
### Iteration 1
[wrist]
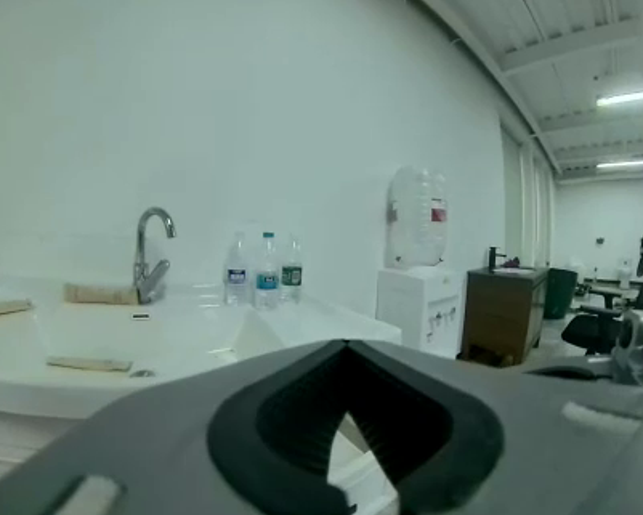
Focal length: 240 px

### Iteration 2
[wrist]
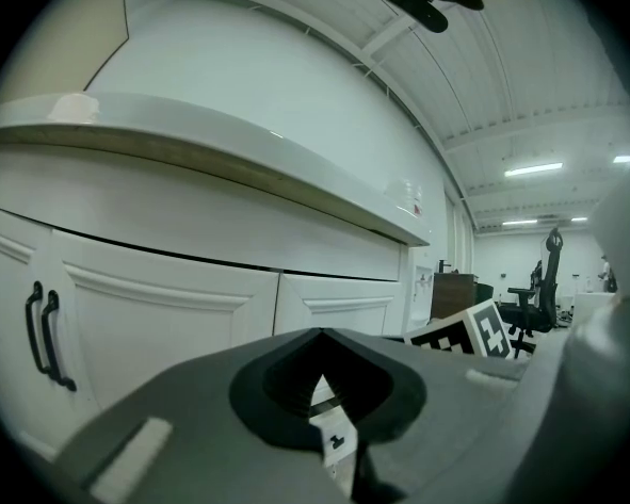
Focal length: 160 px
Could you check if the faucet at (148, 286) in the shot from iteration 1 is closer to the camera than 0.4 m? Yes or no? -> No.
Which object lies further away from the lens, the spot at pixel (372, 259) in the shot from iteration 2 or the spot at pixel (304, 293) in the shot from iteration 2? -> The spot at pixel (372, 259) in the shot from iteration 2, by depth.
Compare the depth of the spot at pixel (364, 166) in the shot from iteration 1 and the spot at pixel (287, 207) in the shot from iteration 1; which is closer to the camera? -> The spot at pixel (287, 207) in the shot from iteration 1, by the look of it.
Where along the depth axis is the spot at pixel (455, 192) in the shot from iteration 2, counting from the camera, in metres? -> The camera is 2.648 m from the spot at pixel (455, 192) in the shot from iteration 2.
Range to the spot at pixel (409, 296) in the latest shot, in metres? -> Roughly 0.736 m from the viewpoint.
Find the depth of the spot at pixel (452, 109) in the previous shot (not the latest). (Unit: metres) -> It's roughly 1.375 m from the lens.
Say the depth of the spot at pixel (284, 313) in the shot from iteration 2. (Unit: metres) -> Depth: 0.195 m.
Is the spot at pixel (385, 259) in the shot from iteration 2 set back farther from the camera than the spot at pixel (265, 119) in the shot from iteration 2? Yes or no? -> No.
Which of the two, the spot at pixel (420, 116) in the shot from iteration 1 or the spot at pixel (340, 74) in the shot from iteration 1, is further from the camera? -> My answer is the spot at pixel (420, 116) in the shot from iteration 1.
